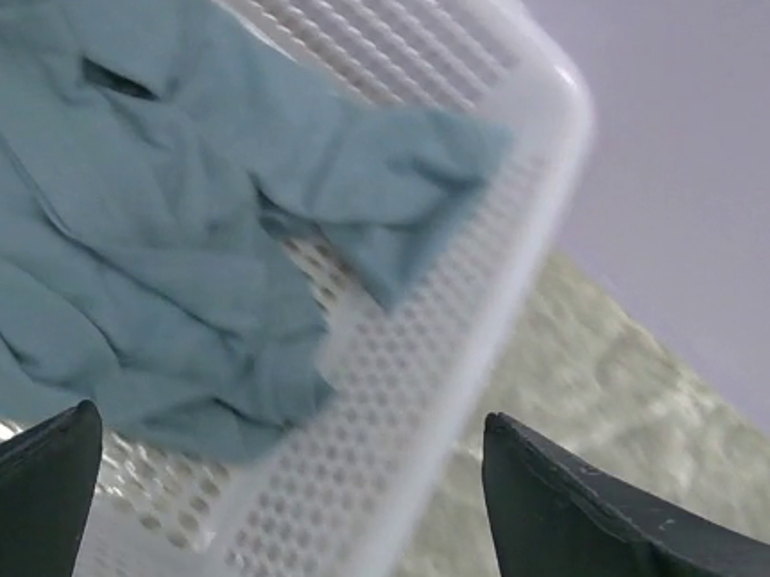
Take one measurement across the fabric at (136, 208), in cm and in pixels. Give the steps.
Real size ≈ 20.6 cm
Edges: (20, 417), (240, 25)
Apparent size = √((240 − 20)² + (417 − 25)²) = 450 px
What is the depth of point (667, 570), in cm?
7.1
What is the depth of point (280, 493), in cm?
33.3
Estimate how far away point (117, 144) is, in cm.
28.3
